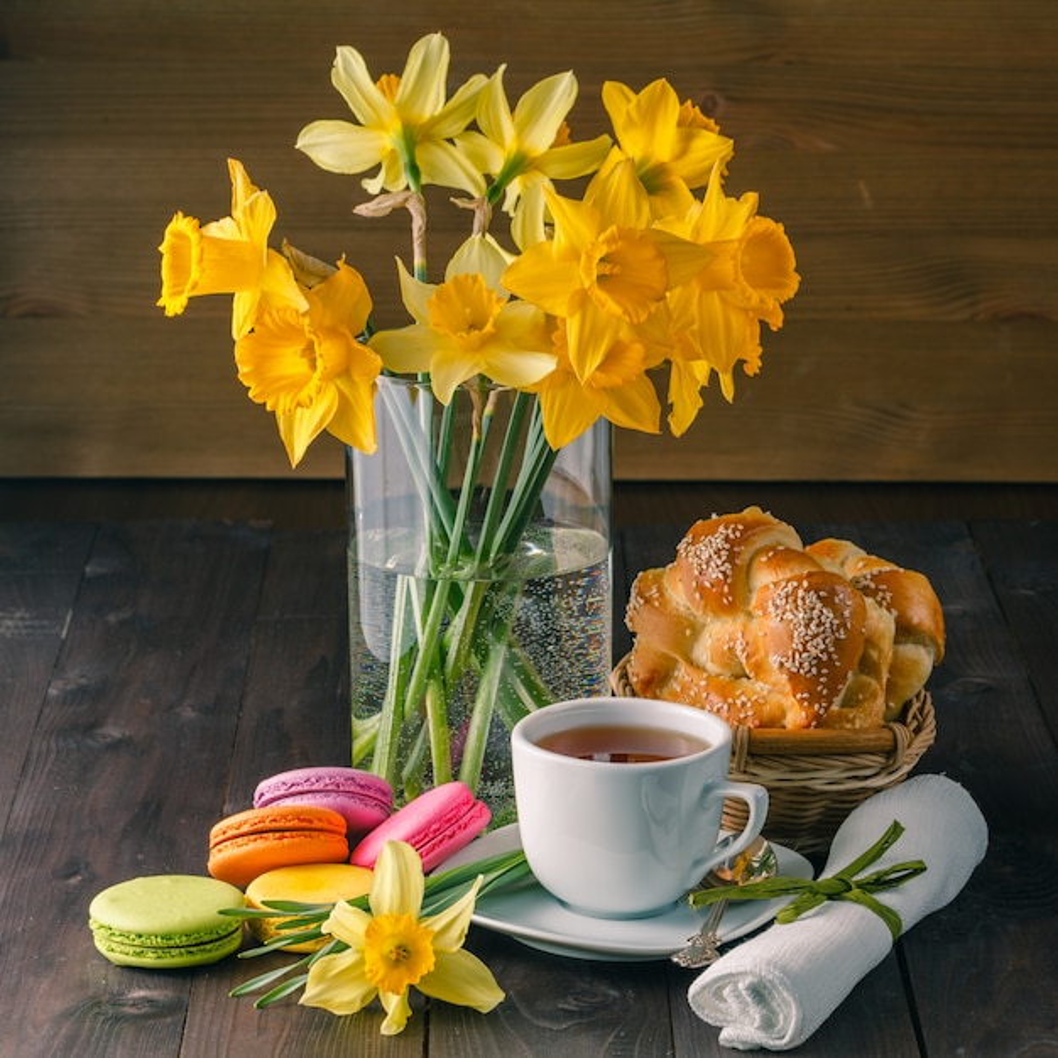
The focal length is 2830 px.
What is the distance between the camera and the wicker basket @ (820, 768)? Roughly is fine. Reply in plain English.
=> Roughly 127 cm from the viewpoint.
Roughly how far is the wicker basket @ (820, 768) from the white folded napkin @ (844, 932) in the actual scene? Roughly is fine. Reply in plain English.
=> 12 cm or so.
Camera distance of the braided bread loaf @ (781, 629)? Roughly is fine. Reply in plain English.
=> Close to 128 cm.
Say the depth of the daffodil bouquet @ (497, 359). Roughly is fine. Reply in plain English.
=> It's roughly 118 cm from the lens.
